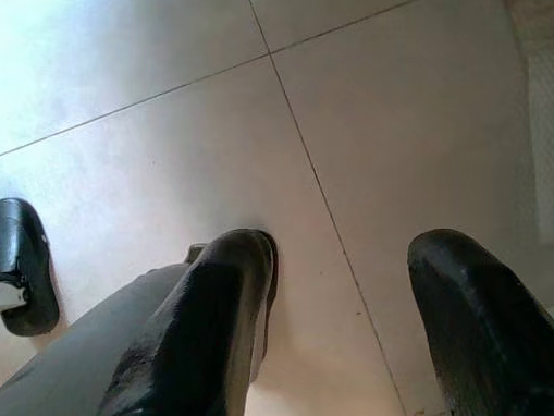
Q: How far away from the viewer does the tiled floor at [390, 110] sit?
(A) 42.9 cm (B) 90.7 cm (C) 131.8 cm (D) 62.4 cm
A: D
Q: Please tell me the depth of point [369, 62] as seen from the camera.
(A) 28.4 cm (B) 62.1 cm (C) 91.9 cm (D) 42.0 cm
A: B
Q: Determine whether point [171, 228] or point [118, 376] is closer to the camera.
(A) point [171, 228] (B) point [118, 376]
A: B
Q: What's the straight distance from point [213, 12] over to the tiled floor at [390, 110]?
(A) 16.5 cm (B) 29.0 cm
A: B
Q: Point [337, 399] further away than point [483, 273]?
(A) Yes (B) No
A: A
